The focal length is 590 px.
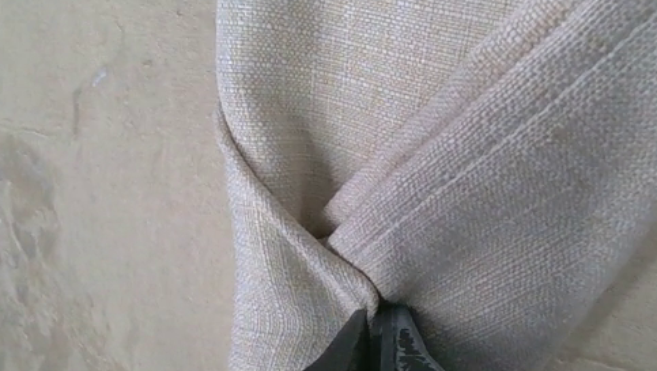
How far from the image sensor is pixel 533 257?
4.92 inches

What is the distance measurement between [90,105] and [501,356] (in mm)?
152

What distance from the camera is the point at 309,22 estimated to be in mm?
147

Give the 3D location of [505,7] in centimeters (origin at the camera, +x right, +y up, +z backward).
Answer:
(3.8, 3.8, -12.3)

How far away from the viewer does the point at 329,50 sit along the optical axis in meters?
0.147

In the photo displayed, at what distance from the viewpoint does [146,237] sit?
8.14 inches

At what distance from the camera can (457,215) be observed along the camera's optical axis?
127 mm

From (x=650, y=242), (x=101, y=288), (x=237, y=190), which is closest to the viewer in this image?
(x=650, y=242)

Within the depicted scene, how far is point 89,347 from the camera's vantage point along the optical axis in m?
0.245

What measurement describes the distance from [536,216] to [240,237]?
0.262ft

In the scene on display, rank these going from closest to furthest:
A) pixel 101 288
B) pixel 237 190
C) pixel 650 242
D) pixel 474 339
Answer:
pixel 650 242, pixel 474 339, pixel 237 190, pixel 101 288

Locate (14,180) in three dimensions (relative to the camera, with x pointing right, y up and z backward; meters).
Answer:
(-0.118, 0.001, -0.241)

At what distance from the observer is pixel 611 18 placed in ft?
0.335

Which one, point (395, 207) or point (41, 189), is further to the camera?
point (41, 189)

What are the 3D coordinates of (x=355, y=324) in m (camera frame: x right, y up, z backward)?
(0.006, -0.032, -0.133)

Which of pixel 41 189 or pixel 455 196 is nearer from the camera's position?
pixel 455 196

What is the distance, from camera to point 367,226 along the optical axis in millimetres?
138

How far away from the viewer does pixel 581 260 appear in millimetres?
122

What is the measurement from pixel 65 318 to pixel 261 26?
16.1 centimetres

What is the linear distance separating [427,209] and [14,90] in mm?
167

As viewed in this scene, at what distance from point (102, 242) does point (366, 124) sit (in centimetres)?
12.1

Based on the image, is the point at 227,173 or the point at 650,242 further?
the point at 227,173
